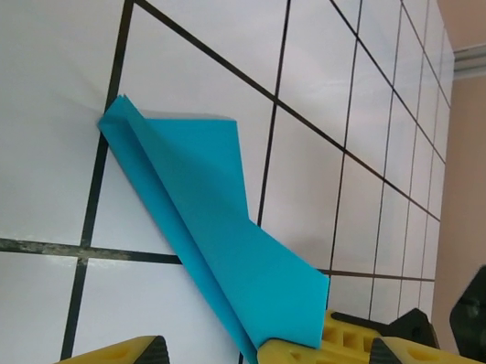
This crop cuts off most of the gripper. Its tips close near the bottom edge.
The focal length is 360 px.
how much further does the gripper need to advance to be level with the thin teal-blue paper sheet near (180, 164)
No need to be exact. In the gripper's forward direction, the gap from the tips to the thin teal-blue paper sheet measures 8 centimeters.
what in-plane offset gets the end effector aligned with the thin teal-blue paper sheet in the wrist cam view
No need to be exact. The gripper is lined up with the thin teal-blue paper sheet once it moves 4 centimeters to the left and 3 centimeters up.
